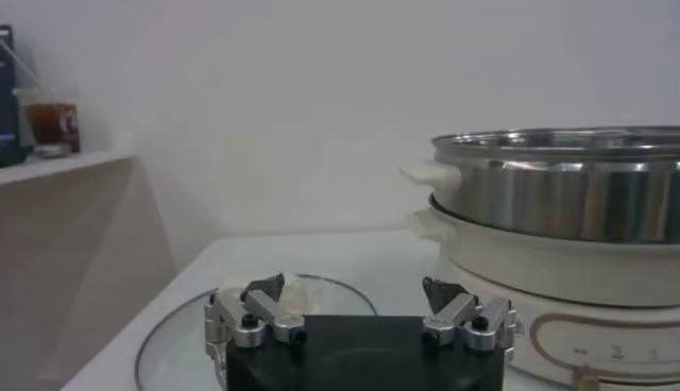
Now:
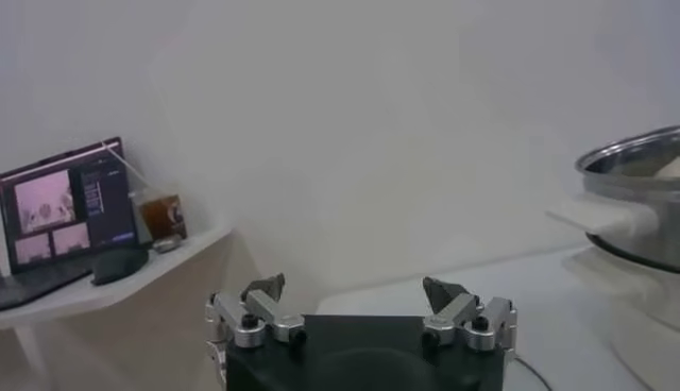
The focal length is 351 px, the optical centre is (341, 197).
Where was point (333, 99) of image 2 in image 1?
[258, 45]
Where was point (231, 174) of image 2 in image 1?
[140, 97]
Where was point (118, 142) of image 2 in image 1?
[8, 31]
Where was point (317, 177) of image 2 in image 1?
[229, 119]
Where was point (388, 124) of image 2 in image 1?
[306, 83]
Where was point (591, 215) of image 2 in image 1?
[423, 171]
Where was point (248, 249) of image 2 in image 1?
[146, 177]
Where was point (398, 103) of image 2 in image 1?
[319, 65]
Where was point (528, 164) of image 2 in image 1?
[420, 146]
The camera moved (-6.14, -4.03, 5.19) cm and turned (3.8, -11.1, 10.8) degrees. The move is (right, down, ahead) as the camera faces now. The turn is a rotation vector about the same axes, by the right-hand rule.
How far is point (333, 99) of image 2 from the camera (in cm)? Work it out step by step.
In image 1: (258, 45)
Lens distortion: small
With the camera's turn undone = (258, 45) rotated by (-3.8, 11.1, -10.8) degrees = (305, 87)
Parallax in x = 305 - 333 = -28 px
Pixels from centre = 305 - 341 = -36 px
Depth = (focal length * move right - pixels from centre * move ahead) / parallax = (351 * (-6.14) - (-36) * 5.19) / (-28) = (-2155.14 - (-186.84)) / (-28) = -1968.3 / (-28) = 70.3 cm
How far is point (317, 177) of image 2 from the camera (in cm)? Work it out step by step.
In image 1: (229, 119)
Lens distortion: small
With the camera's turn undone = (229, 119) rotated by (-3.8, 11.1, -10.8) degrees = (291, 161)
Parallax in x = 291 - 317 = -26 px
Pixels from centre = 291 - 341 = -50 px
Depth = (focal length * move right - pixels from centre * move ahead) / parallax = (351 * (-6.14) - (-50) * 5.19) / (-26) = (-2155.14 - (-259.5)) / (-26) = -1895.64 / (-26) = 72.9 cm
